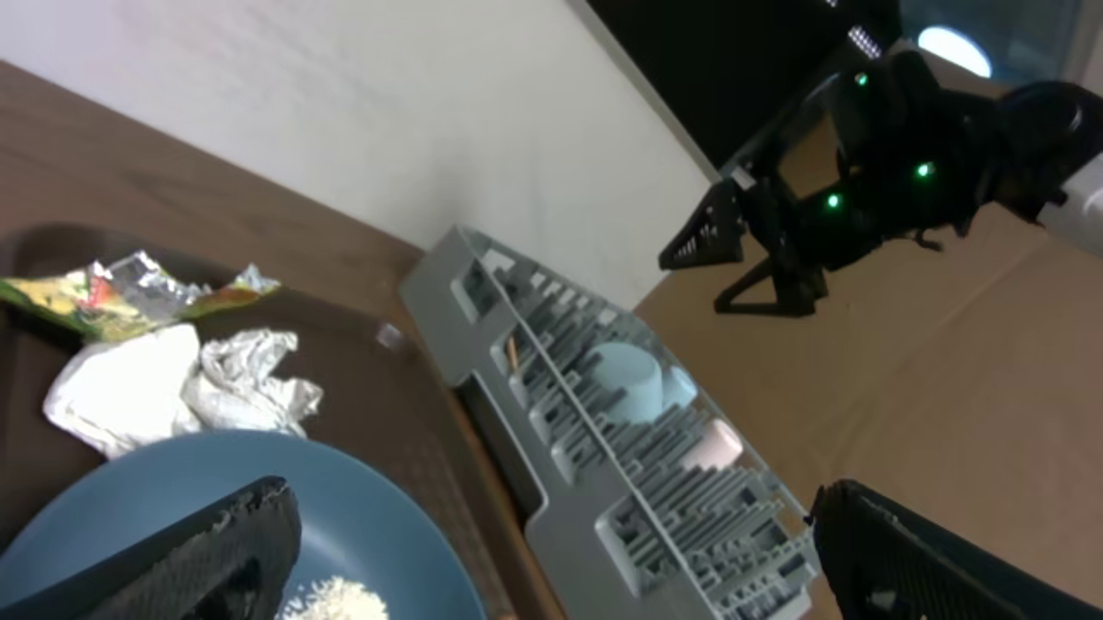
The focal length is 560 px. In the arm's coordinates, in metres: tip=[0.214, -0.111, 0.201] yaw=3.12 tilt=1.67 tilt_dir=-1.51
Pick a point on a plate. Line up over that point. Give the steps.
Plate: pixel (373, 541)
Where the gripper would land: below the picture
Gap right in the picture ≈ 0.031 m
Gap up in the picture ≈ 0.171 m
Picture right, in the arm's axes = (cos(yaw), sin(yaw)) = (cos(3.12), sin(3.12)) = (-1.000, 0.022)
Picture up, in the arm's axes = (-sin(yaw), cos(yaw)) = (-0.022, -1.000)
Move = gap right × picture right + gap up × picture up = 0.031 × (-1.000, 0.022) + 0.171 × (-0.022, -1.000) = (-0.035, -0.170) m
Goal = tip + move = (0.214, -0.111) + (-0.035, -0.170) = (0.179, -0.281) m
Length of the move = √((-0.035)² + (-0.170)²) = 0.174 m
Already lined up (within 0.02 m)? 0.174 ≥ 0.02, so no
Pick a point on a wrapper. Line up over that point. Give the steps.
Wrapper: pixel (121, 300)
Where the gripper would land: below the picture
Gap right in the picture ≈ -0.157 m
Gap up in the picture ≈ 0.213 m
Picture right, in the arm's axes = (cos(yaw), sin(yaw)) = (cos(3.12), sin(3.12)) = (-1.000, 0.022)
Picture up, in the arm's axes = (-sin(yaw), cos(yaw)) = (-0.022, -1.000)
Move = gap right × picture right + gap up × picture up = -0.157 × (-1.000, 0.022) + 0.213 × (-0.022, -1.000) = (0.152, -0.216) m
Goal = tip + move = (0.214, -0.111) + (0.152, -0.216) = (0.366, -0.327) m
Length of the move = √(0.152² + (-0.216)²) = 0.264 m
Already lined up (within 0.02 m)? 0.264 ≥ 0.02, so no
